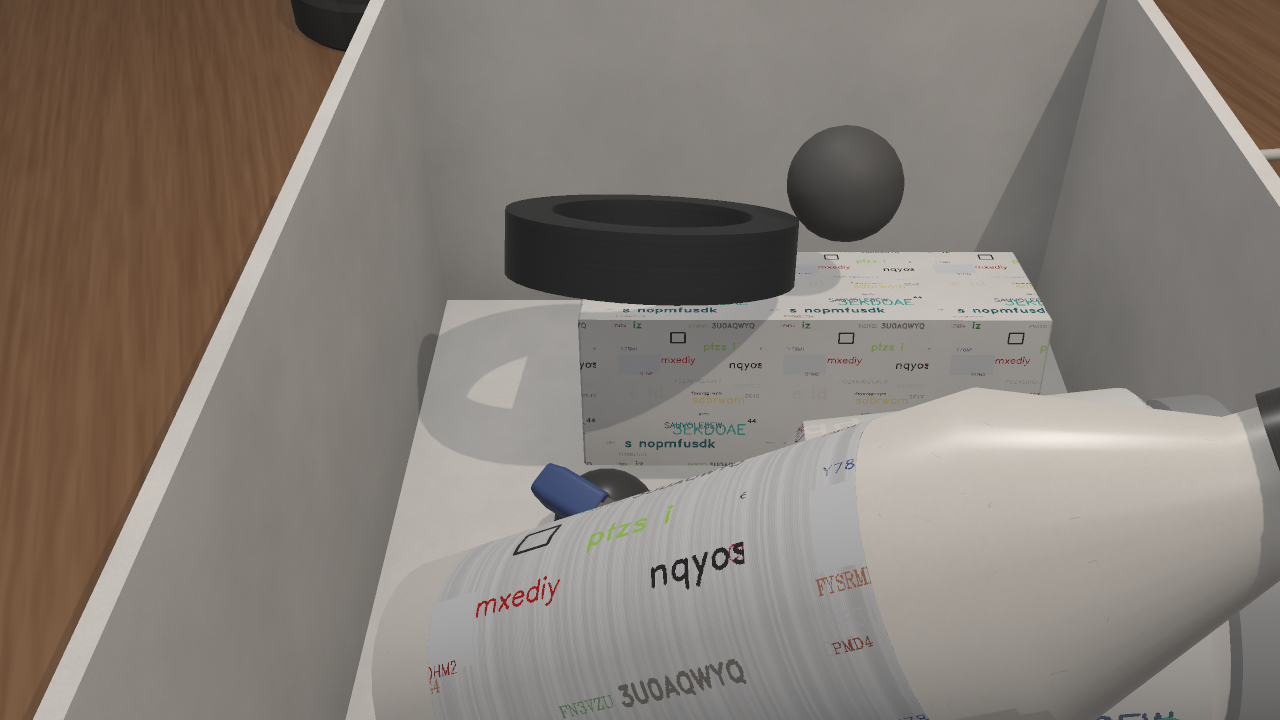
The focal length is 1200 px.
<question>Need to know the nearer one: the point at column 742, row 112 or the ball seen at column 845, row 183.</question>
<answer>The ball seen at column 845, row 183.</answer>
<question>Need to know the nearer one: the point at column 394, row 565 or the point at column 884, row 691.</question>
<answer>The point at column 884, row 691.</answer>
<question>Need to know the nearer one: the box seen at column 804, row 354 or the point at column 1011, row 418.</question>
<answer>The point at column 1011, row 418.</answer>
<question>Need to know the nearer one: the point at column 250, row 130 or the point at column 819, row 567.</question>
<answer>The point at column 819, row 567.</answer>
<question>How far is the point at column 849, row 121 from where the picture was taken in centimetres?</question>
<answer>~52 centimeters.</answer>
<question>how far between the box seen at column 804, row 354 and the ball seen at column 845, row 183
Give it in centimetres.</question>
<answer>~7 centimeters.</answer>
